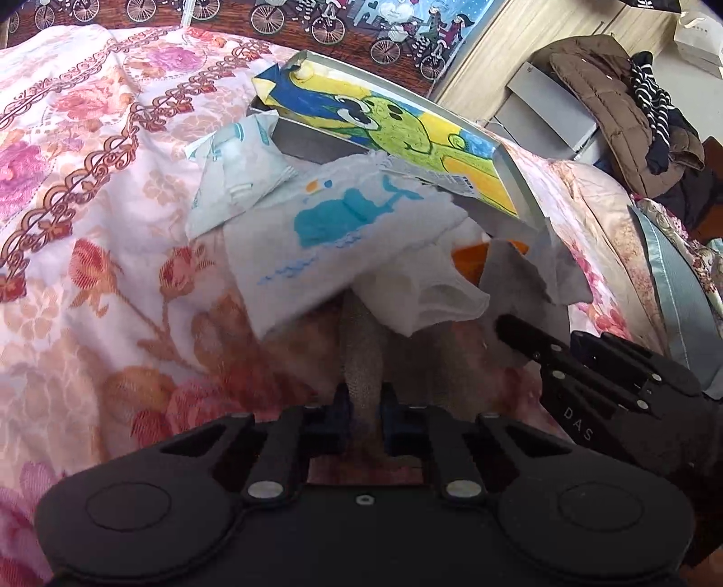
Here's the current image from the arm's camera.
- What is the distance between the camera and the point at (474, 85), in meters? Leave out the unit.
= 0.913
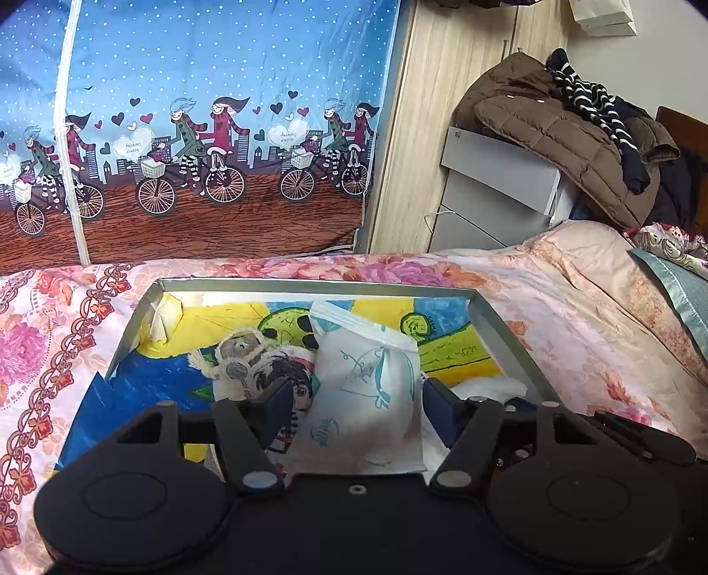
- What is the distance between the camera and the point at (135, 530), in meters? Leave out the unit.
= 0.037
